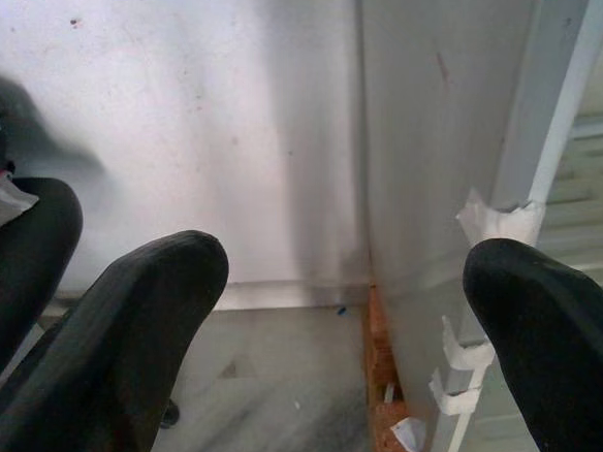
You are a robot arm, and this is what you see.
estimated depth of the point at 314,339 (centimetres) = 91.1
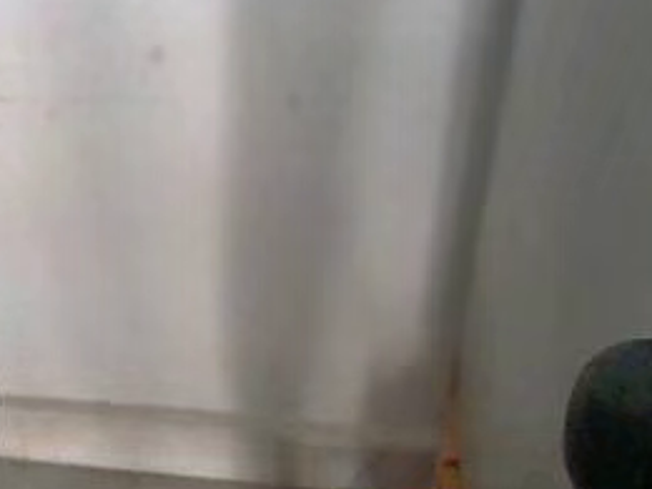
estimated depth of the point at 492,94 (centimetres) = 68.2
